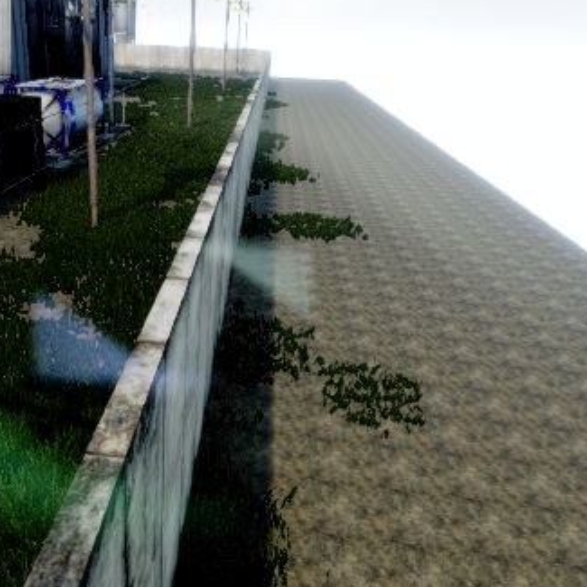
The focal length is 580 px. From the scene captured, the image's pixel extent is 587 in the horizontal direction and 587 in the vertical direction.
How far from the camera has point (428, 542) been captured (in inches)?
307

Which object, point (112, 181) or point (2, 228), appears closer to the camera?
point (2, 228)

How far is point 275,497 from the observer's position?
808 centimetres

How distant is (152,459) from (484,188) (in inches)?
1025

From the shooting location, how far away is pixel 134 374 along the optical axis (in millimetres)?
3618

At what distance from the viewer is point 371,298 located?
14.9 metres

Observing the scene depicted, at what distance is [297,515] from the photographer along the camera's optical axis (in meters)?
7.85

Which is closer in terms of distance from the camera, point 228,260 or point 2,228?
point 228,260

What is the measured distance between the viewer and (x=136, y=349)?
3908 mm

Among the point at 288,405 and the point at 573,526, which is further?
the point at 288,405

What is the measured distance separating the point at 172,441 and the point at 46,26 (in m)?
47.8

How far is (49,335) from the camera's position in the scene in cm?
1106

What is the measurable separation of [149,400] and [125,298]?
9.73m

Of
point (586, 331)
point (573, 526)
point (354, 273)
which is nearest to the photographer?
point (573, 526)

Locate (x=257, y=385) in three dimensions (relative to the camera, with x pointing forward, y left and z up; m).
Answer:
(10.62, 0.72, -1.70)

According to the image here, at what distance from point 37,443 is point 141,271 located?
6837mm

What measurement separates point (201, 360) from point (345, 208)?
16.0m

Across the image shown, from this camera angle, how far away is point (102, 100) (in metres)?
31.9

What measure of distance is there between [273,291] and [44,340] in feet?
19.4

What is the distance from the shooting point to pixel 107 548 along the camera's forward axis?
2.66 meters

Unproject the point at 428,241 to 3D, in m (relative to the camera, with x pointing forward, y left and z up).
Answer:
(19.72, -4.17, 1.66)

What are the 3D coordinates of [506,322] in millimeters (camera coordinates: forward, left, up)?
(14483, -4777, -690)

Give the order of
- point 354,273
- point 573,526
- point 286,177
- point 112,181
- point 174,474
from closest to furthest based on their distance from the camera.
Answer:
point 174,474
point 573,526
point 354,273
point 112,181
point 286,177
